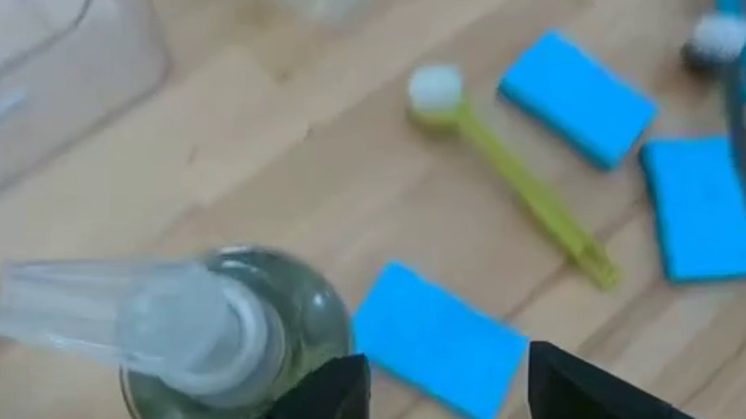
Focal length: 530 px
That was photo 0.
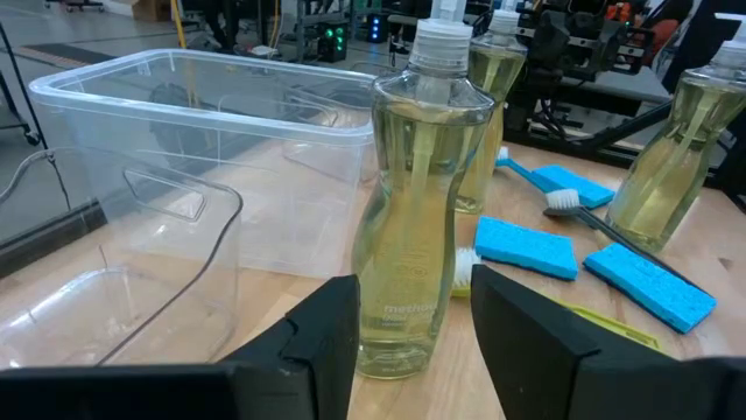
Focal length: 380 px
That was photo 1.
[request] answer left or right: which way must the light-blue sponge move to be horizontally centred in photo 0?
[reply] left
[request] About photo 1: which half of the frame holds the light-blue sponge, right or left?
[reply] right
